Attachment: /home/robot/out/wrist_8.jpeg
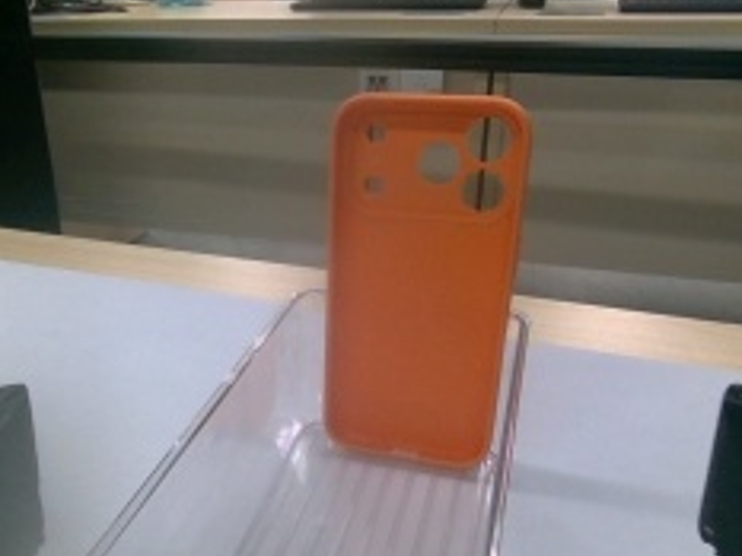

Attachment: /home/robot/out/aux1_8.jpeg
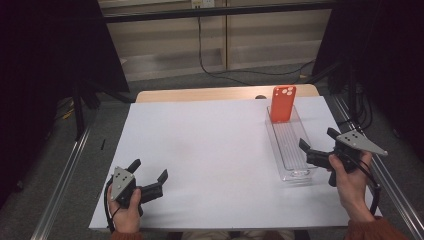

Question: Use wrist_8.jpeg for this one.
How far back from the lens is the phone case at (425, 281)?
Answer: around 0.283 m

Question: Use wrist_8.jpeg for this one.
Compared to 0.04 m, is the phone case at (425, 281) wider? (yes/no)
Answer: yes

